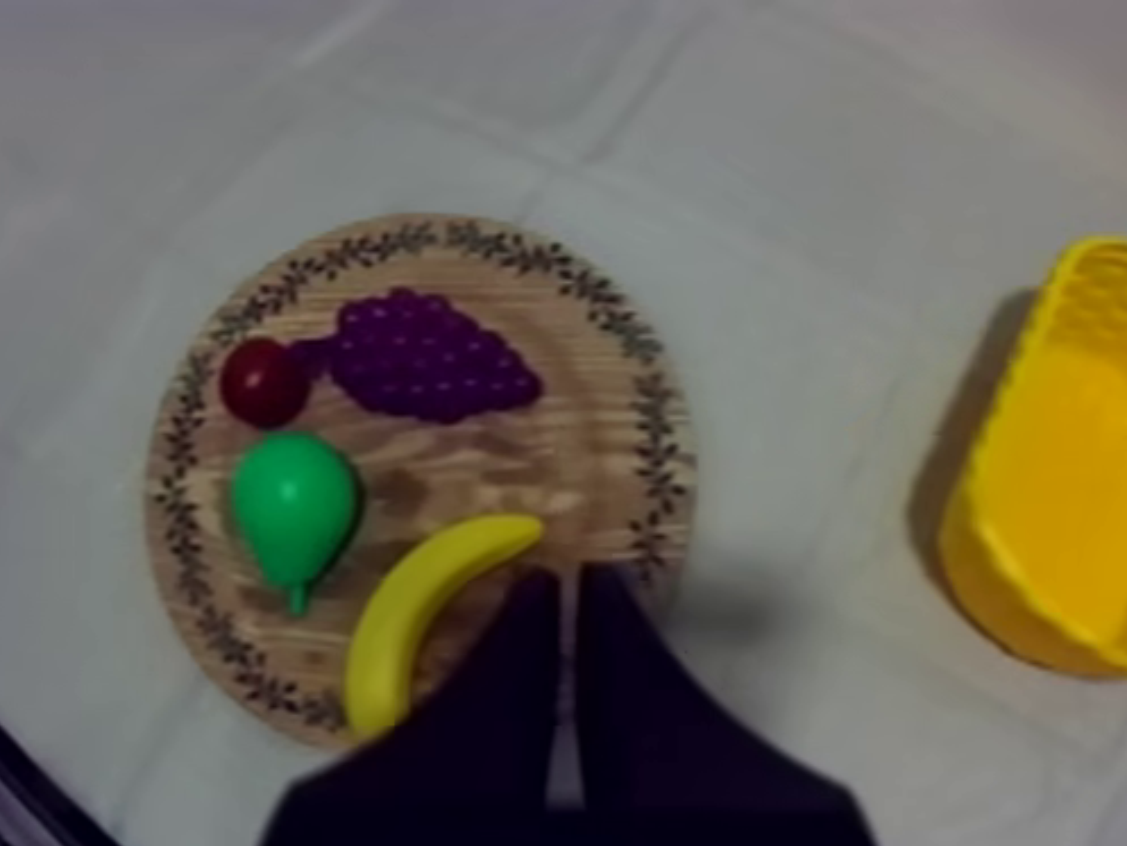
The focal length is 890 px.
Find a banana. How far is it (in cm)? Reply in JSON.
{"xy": [395, 618], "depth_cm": 39.9}
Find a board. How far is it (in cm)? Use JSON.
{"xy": [620, 488], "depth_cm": 45.1}
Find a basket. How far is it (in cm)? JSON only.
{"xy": [1119, 488], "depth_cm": 46.0}
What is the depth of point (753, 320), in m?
0.492
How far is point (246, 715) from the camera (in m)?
0.421
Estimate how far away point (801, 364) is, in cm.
48.4
